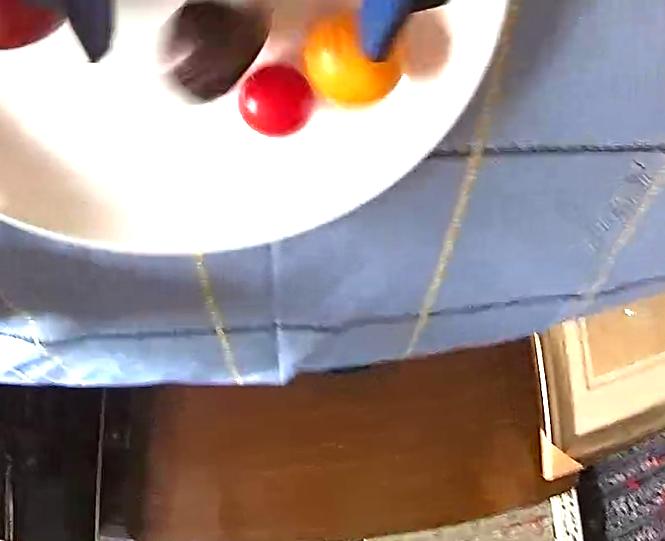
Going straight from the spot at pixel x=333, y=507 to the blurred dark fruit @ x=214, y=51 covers nine hundred twenty-seven millimetres.
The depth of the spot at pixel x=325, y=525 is eight hundred eighty-five millimetres.
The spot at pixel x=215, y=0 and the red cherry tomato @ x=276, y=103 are forty-seven millimetres apart.
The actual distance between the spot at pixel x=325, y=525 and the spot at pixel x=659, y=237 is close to seven hundred eighty-one millimetres.
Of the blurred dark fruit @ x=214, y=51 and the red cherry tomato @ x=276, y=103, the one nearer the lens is the blurred dark fruit.
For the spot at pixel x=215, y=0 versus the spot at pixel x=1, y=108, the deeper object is the spot at pixel x=1, y=108.
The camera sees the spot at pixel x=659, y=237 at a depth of three hundred fifty-four millimetres.
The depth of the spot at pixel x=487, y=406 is nine hundred sixty-four millimetres.
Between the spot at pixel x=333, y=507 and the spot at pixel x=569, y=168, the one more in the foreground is the spot at pixel x=569, y=168.
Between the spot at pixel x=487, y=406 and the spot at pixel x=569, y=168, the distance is seven hundred eighty-eight millimetres.
